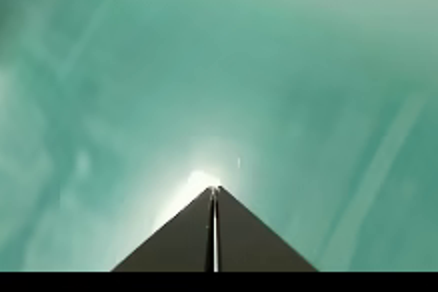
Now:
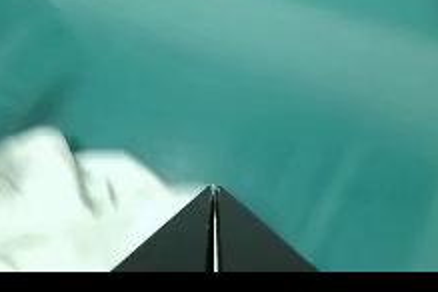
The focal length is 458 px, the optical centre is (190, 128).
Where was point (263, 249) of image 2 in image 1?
on the gripper
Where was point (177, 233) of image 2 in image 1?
on the gripper
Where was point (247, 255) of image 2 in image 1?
on the gripper
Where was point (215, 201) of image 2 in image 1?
on the gripper
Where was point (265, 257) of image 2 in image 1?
on the gripper
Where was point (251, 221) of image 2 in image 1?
on the gripper
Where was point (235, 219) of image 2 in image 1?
on the gripper
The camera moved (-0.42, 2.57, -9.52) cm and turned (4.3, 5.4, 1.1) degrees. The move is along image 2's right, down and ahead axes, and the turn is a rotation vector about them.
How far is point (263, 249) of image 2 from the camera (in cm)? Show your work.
Match in image 1: it moves with the camera, so can't triangulate
Depth ≈ 11.5 cm
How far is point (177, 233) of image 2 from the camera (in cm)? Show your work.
Match in image 1: it moves with the camera, so can't triangulate
Depth ≈ 12.4 cm
